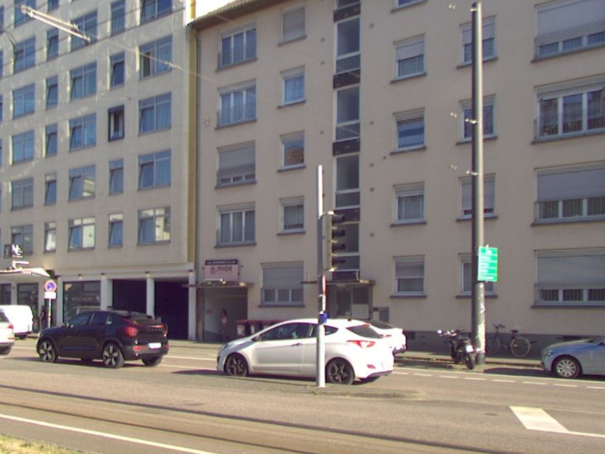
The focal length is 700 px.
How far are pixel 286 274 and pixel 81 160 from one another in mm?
14845

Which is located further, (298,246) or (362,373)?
(298,246)

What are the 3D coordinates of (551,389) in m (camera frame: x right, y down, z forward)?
(5.55, 3.62, 16.72)

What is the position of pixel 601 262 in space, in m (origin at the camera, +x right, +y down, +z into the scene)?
(9.43, 1.19, 24.36)

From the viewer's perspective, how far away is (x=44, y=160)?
4010 cm

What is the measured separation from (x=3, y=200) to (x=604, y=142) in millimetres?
33311

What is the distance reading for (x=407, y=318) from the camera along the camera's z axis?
2750 cm

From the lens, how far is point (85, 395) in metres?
12.1

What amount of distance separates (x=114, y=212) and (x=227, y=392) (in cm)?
2442

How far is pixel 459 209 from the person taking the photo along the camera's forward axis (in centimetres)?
2697

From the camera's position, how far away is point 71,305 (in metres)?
38.5

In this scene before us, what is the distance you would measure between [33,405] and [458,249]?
1902 centimetres

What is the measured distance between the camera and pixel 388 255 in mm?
28065

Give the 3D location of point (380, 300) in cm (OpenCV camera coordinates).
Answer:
(297, 283, 2818)

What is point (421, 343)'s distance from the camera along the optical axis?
2713 cm

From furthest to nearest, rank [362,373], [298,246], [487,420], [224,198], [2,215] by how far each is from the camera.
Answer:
1. [2,215]
2. [224,198]
3. [298,246]
4. [362,373]
5. [487,420]

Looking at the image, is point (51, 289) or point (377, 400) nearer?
point (377, 400)

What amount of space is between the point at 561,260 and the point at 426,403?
13541mm

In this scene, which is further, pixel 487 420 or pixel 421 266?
pixel 421 266

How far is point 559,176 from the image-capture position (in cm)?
2534

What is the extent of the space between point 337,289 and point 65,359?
1340 cm

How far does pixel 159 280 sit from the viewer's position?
34.7 metres

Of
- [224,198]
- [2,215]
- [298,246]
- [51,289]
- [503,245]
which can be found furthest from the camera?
[2,215]
